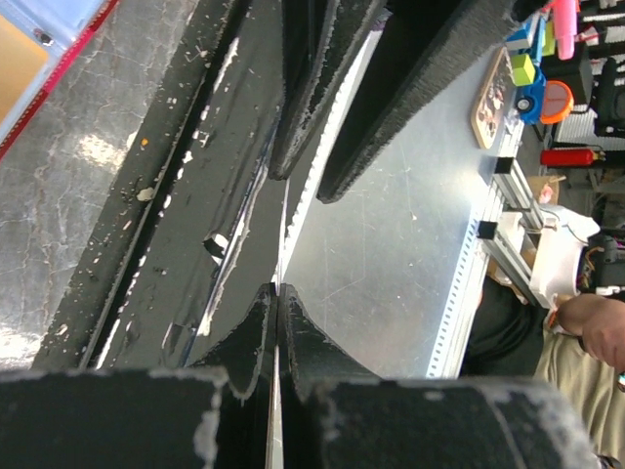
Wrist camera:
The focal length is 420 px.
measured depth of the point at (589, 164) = 3636 millimetres
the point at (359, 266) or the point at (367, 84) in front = the point at (367, 84)
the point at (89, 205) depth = 234 millimetres
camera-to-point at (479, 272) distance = 690 millimetres
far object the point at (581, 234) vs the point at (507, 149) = the point at (581, 234)
